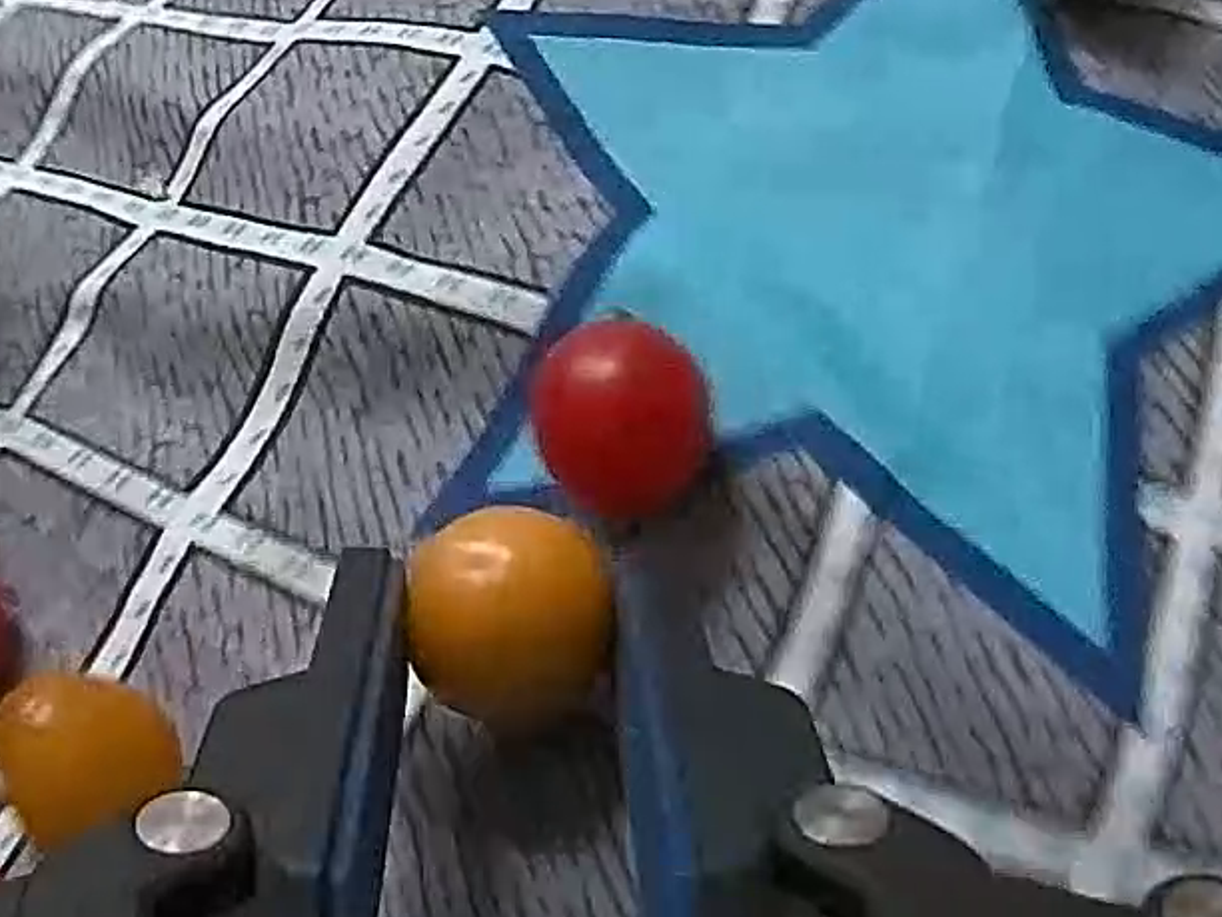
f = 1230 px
Prompt: What's the actual width across the red tomato near column 613, row 390?
[a] 2.1 cm [b] 1.1 cm
Response: [a]

Prompt: What's the camera's distance to the red tomato near column 613, row 390?
[a] 13.2 cm [b] 20.7 cm [c] 8.4 cm
Response: [a]

